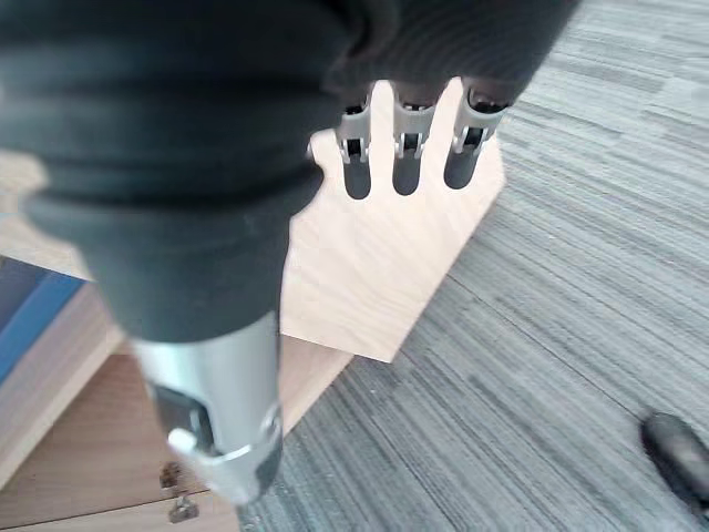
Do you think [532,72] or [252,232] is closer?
[252,232]

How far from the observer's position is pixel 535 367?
0.58 meters

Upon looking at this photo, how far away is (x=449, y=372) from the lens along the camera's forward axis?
62.9cm

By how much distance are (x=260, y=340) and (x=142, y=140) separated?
0.147 ft

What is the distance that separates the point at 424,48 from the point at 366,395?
0.67 m

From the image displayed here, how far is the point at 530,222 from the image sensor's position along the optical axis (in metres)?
0.67

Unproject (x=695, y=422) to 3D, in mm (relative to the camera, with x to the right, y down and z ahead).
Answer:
(493, 193, 474)

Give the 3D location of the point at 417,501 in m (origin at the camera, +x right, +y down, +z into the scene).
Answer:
(0.131, 0.362, 0.581)

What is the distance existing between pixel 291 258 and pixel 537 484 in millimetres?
495

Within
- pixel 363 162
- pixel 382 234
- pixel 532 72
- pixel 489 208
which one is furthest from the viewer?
pixel 489 208

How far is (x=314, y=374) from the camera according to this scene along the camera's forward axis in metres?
0.74

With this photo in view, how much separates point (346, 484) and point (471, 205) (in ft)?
1.80

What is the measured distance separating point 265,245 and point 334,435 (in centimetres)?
68.7

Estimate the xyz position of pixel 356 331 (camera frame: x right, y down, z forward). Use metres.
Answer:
(0.028, 0.076, 0.541)

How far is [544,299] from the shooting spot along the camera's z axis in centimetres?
60.9

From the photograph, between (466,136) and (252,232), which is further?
(466,136)

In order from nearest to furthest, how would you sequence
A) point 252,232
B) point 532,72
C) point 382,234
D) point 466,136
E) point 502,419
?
point 252,232 → point 532,72 → point 466,136 → point 382,234 → point 502,419

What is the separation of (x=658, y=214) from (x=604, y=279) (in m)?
0.14

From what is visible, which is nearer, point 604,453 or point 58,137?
point 58,137

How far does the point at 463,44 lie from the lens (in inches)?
2.66

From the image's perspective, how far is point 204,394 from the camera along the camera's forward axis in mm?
74

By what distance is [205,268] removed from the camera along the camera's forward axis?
0.06 m

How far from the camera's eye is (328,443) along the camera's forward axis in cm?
68.1
